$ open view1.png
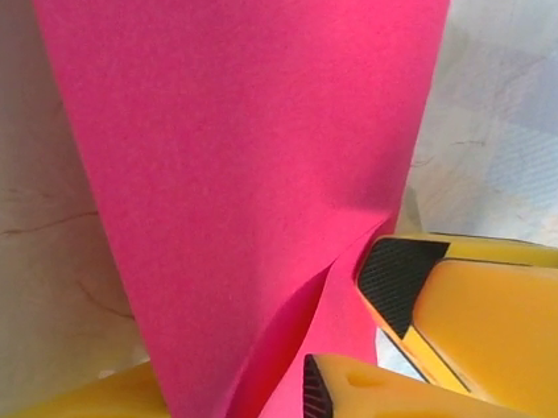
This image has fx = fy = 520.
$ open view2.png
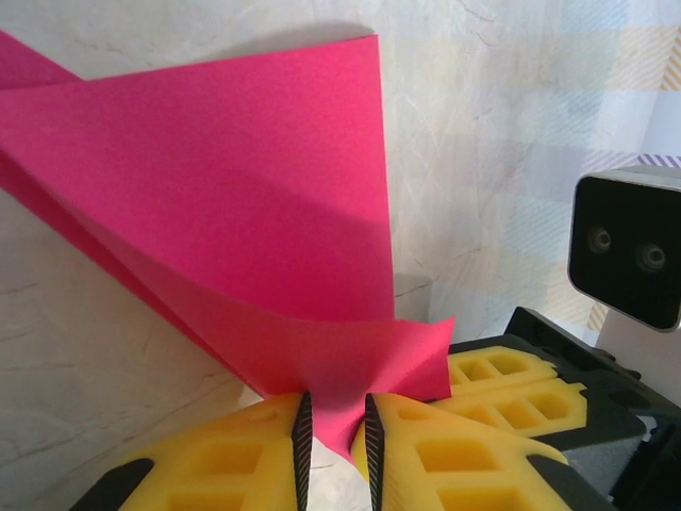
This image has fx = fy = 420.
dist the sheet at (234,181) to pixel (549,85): 7.3 inches
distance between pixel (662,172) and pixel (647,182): 0.5 inches
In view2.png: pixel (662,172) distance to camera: 4.9 inches
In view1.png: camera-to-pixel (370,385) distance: 3.0 inches
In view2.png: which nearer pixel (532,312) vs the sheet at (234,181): the sheet at (234,181)
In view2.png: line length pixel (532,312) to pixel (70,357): 6.4 inches
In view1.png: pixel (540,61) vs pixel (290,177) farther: pixel (540,61)
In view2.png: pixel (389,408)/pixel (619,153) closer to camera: pixel (389,408)
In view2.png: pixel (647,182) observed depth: 4.6 inches
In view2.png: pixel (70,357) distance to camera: 2.5 inches
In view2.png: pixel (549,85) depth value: 7.8 inches
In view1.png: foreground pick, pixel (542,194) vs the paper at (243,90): the paper at (243,90)
